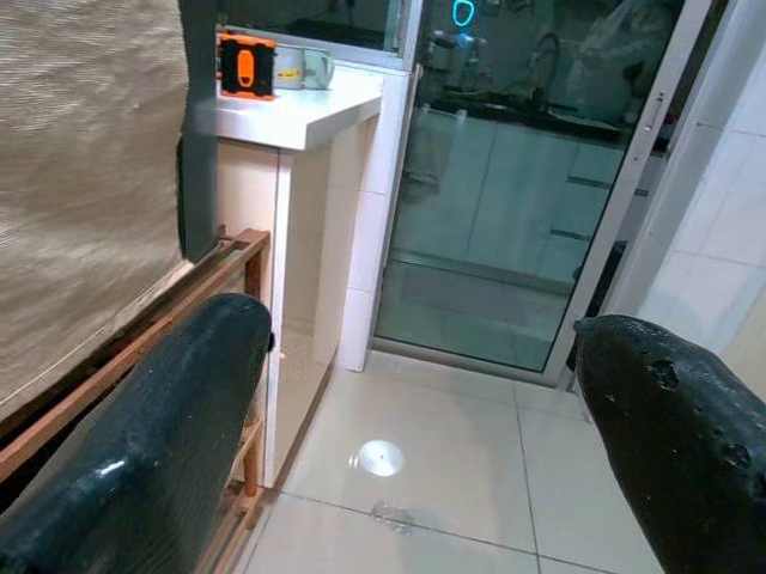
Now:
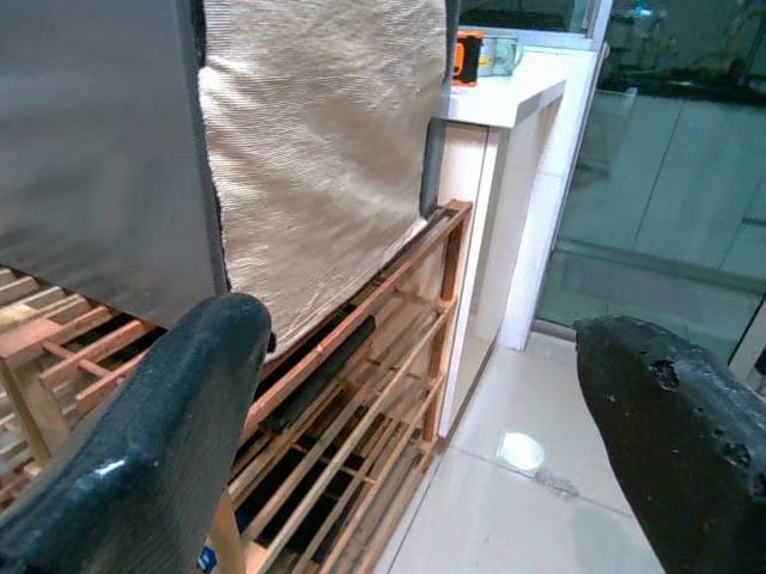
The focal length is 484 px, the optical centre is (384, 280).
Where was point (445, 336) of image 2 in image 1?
[258, 379]
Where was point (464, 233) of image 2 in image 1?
[264, 266]
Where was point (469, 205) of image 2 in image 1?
[266, 234]
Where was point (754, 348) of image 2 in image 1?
[565, 347]
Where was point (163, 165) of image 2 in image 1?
out of view
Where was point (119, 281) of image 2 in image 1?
out of view
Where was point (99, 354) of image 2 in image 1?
out of view
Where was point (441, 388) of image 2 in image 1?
[259, 433]
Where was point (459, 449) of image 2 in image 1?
[292, 493]
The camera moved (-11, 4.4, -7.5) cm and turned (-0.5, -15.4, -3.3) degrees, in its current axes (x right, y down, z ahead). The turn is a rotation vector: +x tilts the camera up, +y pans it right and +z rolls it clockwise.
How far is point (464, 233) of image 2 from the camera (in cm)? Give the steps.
In image 1: (264, 266)
Lens distortion: small
Without the rotation = (264, 266) rotated by (0.5, 15.4, 3.3) degrees = (397, 259)
Shift in x = 397 − 464 = -67 px
Pixels from centre = 397 − 384 = 13 px
Depth = (focal length × move right − pixels from centre × move ahead) ÷ shift = (484 × (-11) − 13 × (-7.5)) ÷ (-67) = (-5324 − (-97.5)) ÷ (-67) = -5226.5 ÷ (-67) = 78.0 cm
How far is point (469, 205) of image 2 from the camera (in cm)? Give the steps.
In image 1: (266, 234)
Lens distortion: small
Without the rotation = (266, 234) rotated by (0.5, 15.4, 3.3) degrees = (401, 228)
Shift in x = 401 − 469 = -68 px
Pixels from centre = 401 − 384 = 17 px
Depth = (focal length × move right − pixels from centre × move ahead) ÷ shift = (484 × (-11) − 17 × (-7.5)) ÷ (-68) = (-5324 − (-127.5)) ÷ (-68) = -5196.5 ÷ (-68) = 76.4 cm
